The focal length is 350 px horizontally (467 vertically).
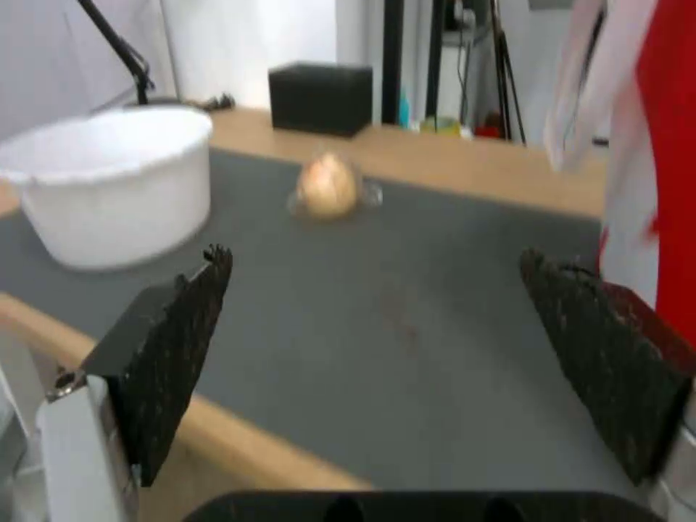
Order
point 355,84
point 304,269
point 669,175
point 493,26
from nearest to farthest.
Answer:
point 669,175
point 304,269
point 355,84
point 493,26

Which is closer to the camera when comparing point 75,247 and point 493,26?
point 75,247

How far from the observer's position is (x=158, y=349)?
8.1 centimetres

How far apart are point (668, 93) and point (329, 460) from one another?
26.3 cm

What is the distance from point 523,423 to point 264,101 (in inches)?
35.36

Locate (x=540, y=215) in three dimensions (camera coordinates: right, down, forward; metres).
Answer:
(0.257, -0.048, 0.471)

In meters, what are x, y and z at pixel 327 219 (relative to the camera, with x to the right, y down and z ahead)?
(-0.029, -0.044, 0.481)

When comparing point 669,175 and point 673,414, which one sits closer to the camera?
point 673,414

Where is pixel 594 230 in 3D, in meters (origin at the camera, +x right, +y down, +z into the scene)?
(0.306, -0.030, 0.436)

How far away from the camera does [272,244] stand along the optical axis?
1.445 feet

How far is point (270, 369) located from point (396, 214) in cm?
25.8

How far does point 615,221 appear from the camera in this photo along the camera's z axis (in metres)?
0.270

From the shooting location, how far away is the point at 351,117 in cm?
74.1

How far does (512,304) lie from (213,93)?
3.185 ft

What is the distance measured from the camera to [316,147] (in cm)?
71.3

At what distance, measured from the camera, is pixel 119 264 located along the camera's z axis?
39.6 centimetres

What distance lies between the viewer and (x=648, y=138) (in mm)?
216

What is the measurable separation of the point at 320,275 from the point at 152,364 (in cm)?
31.3

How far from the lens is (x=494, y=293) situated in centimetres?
35.6

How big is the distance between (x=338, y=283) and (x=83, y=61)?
1127 millimetres

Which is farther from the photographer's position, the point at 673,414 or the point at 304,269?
the point at 304,269

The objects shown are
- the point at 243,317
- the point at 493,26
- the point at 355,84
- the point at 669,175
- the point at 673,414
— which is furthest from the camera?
the point at 493,26

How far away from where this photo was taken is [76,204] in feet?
1.160
